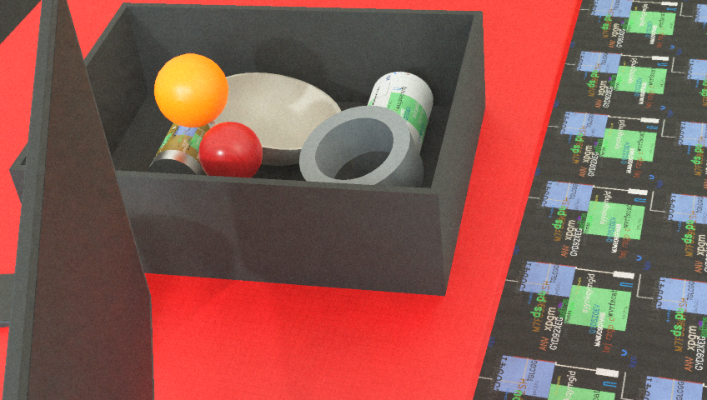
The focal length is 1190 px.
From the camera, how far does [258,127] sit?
1.276 meters

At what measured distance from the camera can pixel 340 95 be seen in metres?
1.326

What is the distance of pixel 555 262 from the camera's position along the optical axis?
6.972 feet

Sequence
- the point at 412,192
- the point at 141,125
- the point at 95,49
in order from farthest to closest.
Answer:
the point at 141,125, the point at 95,49, the point at 412,192

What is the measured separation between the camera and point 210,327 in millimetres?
1079

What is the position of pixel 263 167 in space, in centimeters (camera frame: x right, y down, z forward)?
(-9.4, -3.4, 125.1)

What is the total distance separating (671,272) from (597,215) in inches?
7.73

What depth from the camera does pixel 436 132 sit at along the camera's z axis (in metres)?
1.269

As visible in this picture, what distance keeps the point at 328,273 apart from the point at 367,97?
29.3 centimetres

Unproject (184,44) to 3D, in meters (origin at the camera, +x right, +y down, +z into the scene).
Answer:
(-0.189, -0.174, 1.326)

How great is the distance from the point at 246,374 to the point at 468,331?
198 mm

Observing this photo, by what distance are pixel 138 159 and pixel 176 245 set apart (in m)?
0.204

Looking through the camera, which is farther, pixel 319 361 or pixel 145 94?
pixel 145 94

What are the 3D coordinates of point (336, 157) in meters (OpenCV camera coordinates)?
(-0.016, -0.041, 1.143)

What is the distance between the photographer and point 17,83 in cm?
143.3

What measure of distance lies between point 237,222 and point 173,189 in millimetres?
64

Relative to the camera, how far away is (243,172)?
1.130 m

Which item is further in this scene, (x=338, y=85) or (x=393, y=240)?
(x=338, y=85)

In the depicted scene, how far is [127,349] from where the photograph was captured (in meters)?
0.816

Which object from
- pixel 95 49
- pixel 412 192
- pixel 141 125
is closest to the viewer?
pixel 412 192

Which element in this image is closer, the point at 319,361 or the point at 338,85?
the point at 319,361

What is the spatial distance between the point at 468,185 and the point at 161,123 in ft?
1.197

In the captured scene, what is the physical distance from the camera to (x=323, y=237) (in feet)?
3.496
